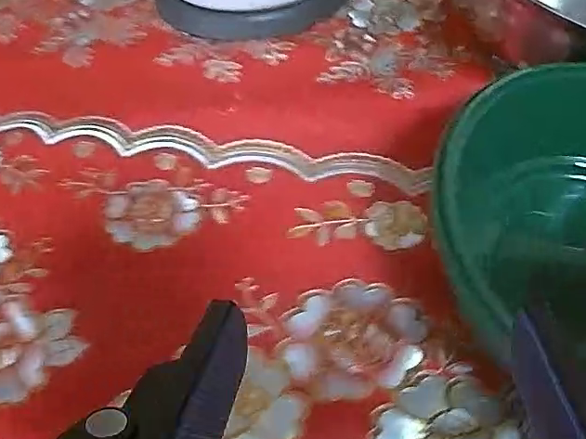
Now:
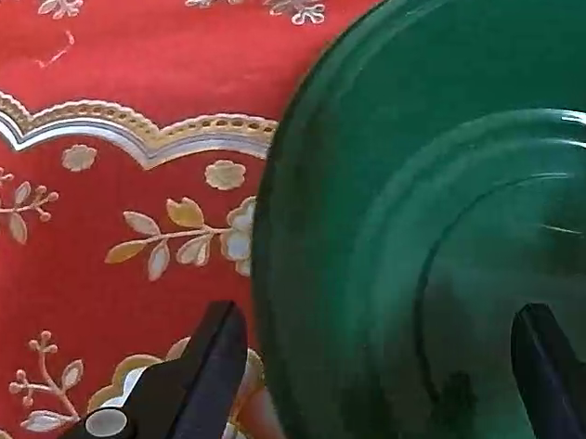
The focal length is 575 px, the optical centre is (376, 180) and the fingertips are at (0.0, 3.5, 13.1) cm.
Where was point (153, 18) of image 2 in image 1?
[294, 88]
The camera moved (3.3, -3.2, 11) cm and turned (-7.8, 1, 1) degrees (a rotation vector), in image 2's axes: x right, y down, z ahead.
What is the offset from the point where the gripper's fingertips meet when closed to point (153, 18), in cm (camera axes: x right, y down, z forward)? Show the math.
Match in image 1: (294, 88)
Lens distortion: too large to triangulate
Depth by eye ≈ 20.4 cm
Right of the camera ≈ -8.6 cm
Down from the camera ≈ -6.3 cm
From the fingertips = (right, down, depth) - fingertips = (-8.6, -6.3, 20.4) - (0.0, 3.5, 13.1) = (-8.6, -9.8, 7.3) cm
If I closed now, would that point be between the fingertips? no
